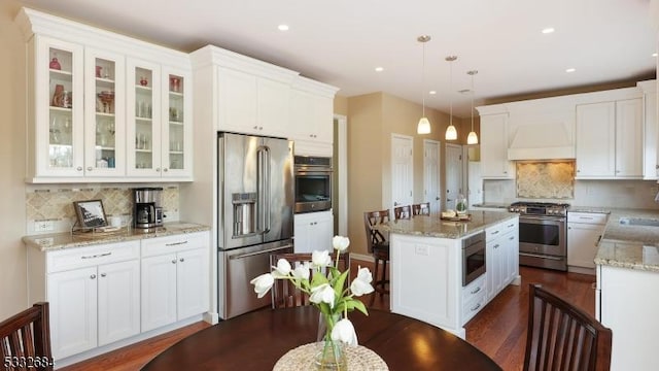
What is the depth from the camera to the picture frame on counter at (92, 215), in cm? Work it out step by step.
Edge pixels: (75, 216), (105, 211)
Physical size across the line of sight ≈ 25.0 cm
Size in the image = √((105 − 75)² + (216 − 211)²) = 30 px
Focal length ≈ 370 px
Depth = focal length × physical size / size in the image = 370 × 25.0 / 30 = 308.3 cm
